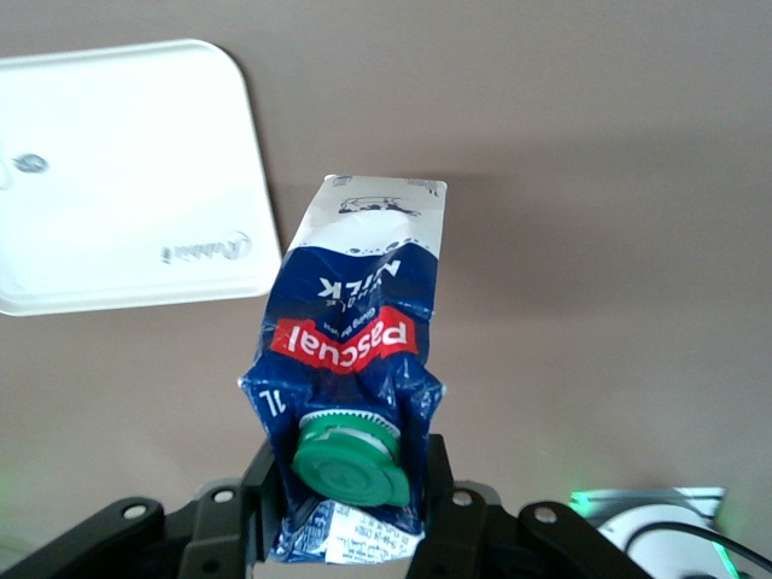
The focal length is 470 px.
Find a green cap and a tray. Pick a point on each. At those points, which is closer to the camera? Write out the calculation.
Green cap: pixel (351, 458), depth ≈ 13.2 cm
Tray: pixel (122, 168), depth ≈ 40.6 cm
Depths: 13.2 < 40.6
Closer: green cap
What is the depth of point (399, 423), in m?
0.14
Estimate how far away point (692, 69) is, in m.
0.36
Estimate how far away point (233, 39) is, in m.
0.36
